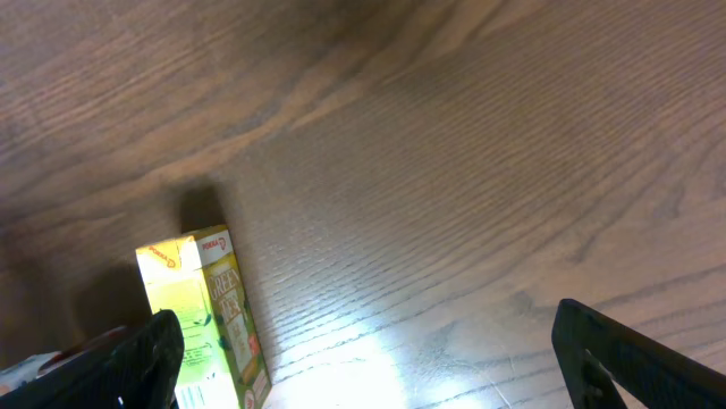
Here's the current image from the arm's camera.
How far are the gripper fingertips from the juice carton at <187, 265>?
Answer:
16.4 cm
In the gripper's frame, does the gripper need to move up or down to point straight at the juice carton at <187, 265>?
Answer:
down
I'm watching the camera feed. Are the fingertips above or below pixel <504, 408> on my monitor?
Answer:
above
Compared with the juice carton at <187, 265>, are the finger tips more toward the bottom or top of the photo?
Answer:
bottom
